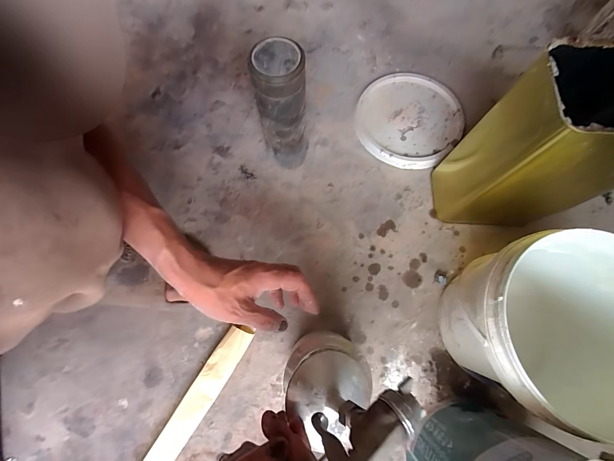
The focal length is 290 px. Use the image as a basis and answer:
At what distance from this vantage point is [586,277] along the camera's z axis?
0.38 meters

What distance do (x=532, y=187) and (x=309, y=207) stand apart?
0.32 metres

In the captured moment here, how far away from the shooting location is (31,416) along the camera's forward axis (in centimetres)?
43.3

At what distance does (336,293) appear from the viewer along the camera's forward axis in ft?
1.56

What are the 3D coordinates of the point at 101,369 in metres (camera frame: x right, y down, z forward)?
(-0.313, 0.211, 0.449)

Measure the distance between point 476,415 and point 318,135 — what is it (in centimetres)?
48.3

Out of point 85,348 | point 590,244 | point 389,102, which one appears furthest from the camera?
point 389,102

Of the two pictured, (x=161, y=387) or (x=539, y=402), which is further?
(x=161, y=387)

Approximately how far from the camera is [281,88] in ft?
1.13

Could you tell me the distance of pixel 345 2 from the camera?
648 mm

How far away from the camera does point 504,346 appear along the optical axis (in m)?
0.29

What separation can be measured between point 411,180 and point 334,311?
0.879 ft

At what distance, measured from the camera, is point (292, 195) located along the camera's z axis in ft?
1.73

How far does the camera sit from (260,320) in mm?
300

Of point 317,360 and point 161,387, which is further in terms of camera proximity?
point 161,387

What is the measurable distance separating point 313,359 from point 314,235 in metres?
0.24

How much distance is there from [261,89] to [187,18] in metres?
0.47

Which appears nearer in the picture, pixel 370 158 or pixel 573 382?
pixel 573 382

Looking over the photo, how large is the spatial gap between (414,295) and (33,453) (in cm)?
60.7

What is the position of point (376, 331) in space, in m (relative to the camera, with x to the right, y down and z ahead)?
(0.109, 0.159, 0.461)

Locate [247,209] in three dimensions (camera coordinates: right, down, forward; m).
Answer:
(-0.105, -0.037, 0.519)

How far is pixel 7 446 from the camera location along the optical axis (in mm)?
422

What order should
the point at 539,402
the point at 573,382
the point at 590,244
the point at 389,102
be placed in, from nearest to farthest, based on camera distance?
the point at 539,402 < the point at 590,244 < the point at 573,382 < the point at 389,102
